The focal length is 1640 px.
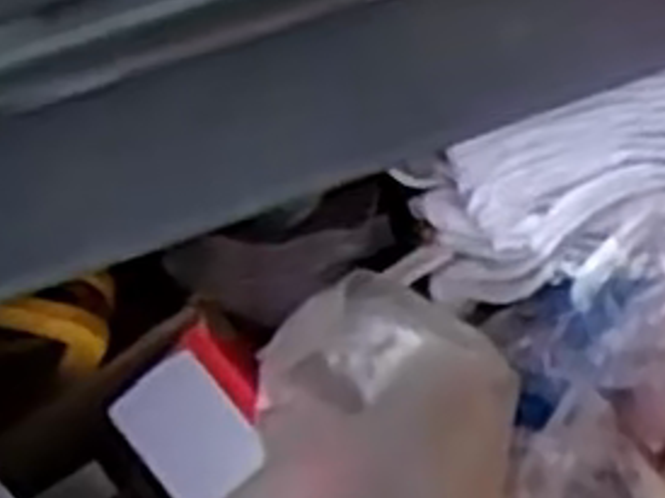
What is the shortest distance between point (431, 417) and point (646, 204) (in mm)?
136

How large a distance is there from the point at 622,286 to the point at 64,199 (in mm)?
227

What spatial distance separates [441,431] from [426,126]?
11.2cm

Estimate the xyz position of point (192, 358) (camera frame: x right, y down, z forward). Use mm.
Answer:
(-56, 44, 662)

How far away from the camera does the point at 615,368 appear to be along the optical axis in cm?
65.3

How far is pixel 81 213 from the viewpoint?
21.49 inches

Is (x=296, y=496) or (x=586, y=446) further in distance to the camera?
(x=586, y=446)

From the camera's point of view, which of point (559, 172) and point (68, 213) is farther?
point (559, 172)

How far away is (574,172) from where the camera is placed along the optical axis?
66.0 cm

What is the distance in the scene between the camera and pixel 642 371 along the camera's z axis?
0.660m

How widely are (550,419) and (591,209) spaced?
0.286ft

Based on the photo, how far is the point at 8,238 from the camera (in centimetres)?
53.7

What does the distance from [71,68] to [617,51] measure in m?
0.241

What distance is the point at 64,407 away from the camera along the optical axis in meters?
0.643

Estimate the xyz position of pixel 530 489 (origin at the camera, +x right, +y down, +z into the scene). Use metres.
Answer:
(0.078, 0.095, 0.642)

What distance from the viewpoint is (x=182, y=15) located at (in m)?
0.456

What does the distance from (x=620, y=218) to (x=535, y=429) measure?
0.093 meters

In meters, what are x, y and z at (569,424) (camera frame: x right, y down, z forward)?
(0.097, 0.072, 0.667)

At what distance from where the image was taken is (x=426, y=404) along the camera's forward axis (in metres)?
0.602

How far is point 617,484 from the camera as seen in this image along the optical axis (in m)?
0.660

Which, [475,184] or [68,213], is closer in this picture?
[68,213]
